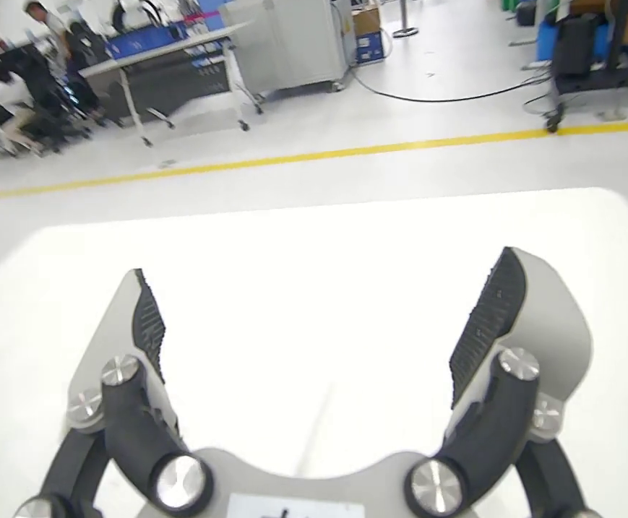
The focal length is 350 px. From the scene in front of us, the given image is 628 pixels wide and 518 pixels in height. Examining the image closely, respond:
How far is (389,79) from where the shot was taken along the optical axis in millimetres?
2847

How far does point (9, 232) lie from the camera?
2.406 metres

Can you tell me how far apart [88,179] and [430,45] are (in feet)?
11.201

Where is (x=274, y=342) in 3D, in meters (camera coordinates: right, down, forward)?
(-0.037, 0.084, 0.355)

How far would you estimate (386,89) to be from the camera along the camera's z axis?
2.699 metres

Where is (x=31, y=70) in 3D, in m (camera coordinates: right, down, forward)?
(-3.053, -2.045, 3.363)

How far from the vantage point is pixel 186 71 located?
2729 mm

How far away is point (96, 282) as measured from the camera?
1.643 ft

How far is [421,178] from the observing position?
173.5 centimetres

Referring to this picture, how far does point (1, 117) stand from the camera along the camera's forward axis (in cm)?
370.9

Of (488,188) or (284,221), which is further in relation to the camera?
(488,188)

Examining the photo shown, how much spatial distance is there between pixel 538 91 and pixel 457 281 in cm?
242.3

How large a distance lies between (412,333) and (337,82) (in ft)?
10.359

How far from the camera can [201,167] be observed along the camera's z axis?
2426 mm

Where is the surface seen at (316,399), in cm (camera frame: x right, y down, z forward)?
(0.5, 12.1, 30.4)

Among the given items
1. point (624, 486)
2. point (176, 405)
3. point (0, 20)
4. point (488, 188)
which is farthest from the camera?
point (0, 20)

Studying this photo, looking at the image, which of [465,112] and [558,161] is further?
[465,112]

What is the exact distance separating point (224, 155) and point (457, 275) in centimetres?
239.6

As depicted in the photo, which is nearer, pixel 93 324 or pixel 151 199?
pixel 93 324

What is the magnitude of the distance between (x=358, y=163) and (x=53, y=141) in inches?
147.88

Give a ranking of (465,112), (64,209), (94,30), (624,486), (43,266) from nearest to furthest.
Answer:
(624,486), (43,266), (465,112), (64,209), (94,30)

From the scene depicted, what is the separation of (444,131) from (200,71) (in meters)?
1.991

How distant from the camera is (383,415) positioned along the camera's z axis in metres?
0.283
